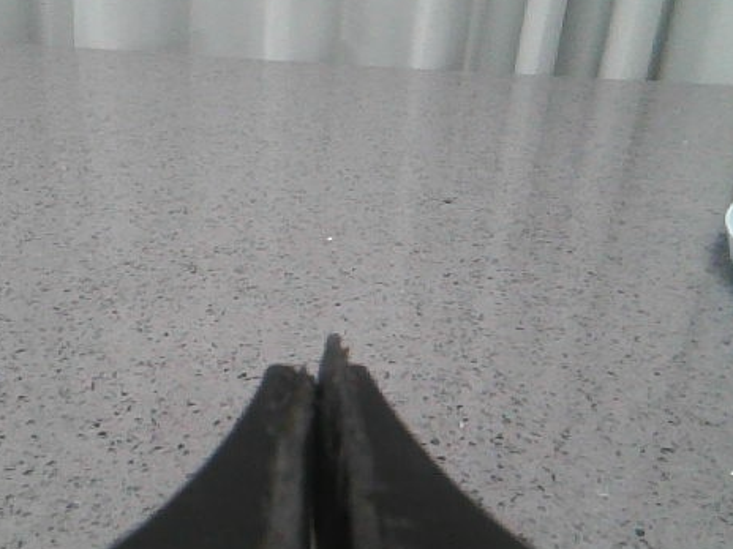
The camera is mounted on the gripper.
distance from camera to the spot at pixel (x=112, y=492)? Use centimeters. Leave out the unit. 20.8
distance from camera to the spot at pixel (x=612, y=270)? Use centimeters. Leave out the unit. 36.0
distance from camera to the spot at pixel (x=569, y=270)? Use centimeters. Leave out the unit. 35.7
